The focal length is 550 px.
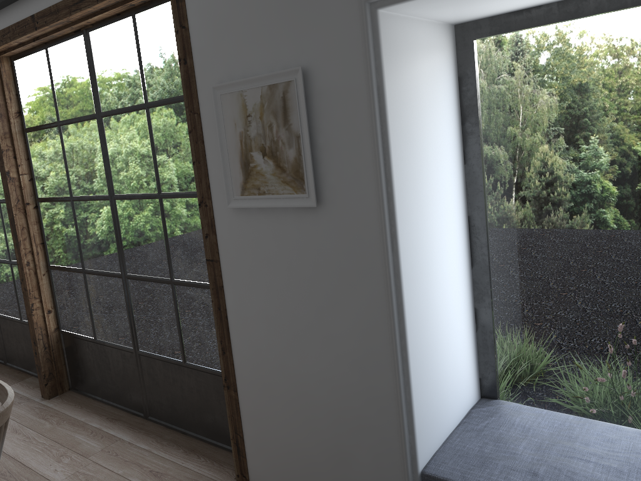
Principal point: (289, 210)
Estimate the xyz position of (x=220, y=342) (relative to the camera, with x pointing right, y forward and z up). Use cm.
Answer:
(-29, 237, -56)

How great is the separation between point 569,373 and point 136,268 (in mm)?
2060

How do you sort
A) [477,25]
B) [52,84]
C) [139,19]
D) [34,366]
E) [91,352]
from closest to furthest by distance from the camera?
[477,25]
[139,19]
[52,84]
[91,352]
[34,366]

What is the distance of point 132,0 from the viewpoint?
2.45m

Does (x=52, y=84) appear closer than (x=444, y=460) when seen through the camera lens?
No

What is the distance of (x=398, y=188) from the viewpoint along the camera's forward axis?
1753 mm

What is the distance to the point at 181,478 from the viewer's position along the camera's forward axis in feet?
8.31

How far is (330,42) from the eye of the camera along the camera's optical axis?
1768mm

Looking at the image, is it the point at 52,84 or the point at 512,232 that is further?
the point at 52,84

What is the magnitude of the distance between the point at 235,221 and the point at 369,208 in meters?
0.62

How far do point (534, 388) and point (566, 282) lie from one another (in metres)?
0.46

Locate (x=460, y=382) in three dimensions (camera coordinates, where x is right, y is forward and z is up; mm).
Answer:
(665, 2133, -661)

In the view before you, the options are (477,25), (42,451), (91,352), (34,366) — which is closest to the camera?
(477,25)

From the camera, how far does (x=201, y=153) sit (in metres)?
2.23

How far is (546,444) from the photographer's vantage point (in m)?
1.90

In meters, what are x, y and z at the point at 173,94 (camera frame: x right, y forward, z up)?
(-0.52, 2.50, 0.53)

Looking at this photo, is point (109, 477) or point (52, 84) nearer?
point (109, 477)

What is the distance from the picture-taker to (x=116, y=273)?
120 inches

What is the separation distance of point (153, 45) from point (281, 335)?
1.42 m

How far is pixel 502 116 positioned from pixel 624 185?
0.47m

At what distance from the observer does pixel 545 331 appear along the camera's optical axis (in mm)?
2094

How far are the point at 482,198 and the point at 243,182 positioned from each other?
93 cm

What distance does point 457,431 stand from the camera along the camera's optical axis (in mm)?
2065
